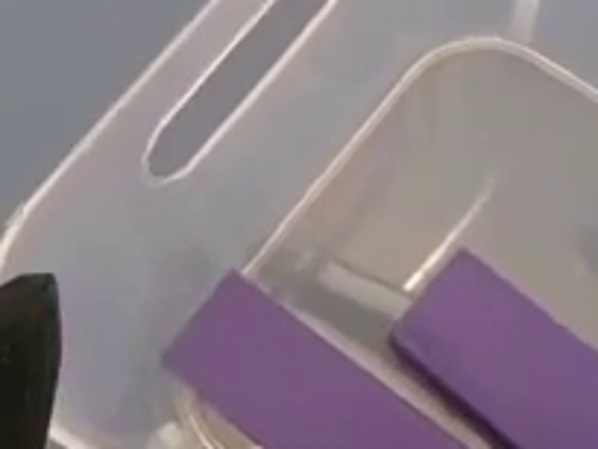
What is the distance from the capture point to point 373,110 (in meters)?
0.23

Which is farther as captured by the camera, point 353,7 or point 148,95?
point 353,7

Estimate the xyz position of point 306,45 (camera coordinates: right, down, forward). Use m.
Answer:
(0.001, -0.034, 0.181)

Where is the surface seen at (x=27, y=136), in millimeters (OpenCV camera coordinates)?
(-68, -22, 235)

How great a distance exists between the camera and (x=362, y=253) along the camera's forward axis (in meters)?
0.22

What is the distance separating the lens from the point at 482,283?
19.7 centimetres

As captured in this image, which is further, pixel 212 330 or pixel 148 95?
pixel 212 330

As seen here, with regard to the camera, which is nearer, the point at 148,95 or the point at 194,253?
the point at 148,95

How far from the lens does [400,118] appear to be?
228 millimetres

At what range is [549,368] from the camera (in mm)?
190

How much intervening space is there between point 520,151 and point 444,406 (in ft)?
0.20

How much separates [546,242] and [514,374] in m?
0.04

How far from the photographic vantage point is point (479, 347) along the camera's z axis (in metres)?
0.19

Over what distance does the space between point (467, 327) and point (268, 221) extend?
5.1 cm

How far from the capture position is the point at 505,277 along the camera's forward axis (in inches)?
7.75

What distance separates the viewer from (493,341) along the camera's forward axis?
19.3 cm

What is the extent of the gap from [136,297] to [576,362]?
86 mm

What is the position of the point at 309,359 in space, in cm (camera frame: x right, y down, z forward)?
(0.2, 2.6, 19.0)

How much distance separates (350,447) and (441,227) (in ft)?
0.19

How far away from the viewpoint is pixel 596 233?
215 millimetres
